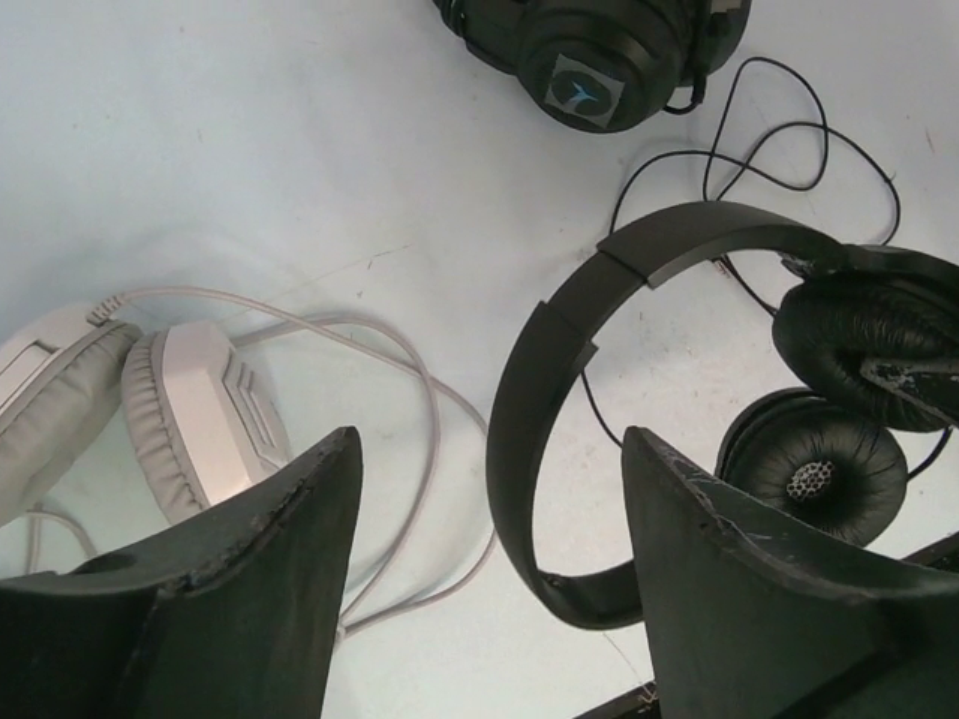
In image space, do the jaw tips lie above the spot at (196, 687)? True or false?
true
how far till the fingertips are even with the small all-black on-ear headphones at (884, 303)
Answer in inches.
1.9 inches
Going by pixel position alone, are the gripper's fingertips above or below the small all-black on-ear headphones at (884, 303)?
below
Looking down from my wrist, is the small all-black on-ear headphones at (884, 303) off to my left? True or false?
false
